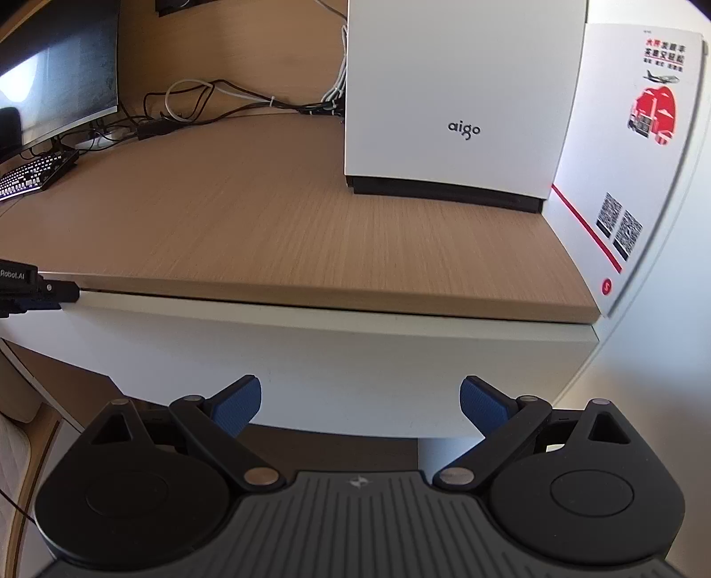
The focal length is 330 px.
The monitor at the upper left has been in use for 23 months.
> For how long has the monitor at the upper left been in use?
23 months
> Give the 3D distance separating the white computer case located at (462, 98) and point (236, 253). Report lengths in mm.
210 mm
> Give me the range from the camera to point (556, 83). Report lengths in mm.
189 mm
> quick q: point (447, 156) farther from cam than point (87, 196)?
no
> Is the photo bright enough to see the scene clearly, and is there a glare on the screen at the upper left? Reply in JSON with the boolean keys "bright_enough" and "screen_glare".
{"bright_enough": true, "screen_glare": true}
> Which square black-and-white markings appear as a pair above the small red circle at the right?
QR codes
> Could you estimate how far the white computer case located at (462, 98) is from the camera, in mm?
214 mm
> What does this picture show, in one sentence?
A robot's black gripper with blue-tipped fingers is in front of a wood-topped desk holding a white aigo box, a monitor, a keyboard and cables, with a printed white panel on the right.
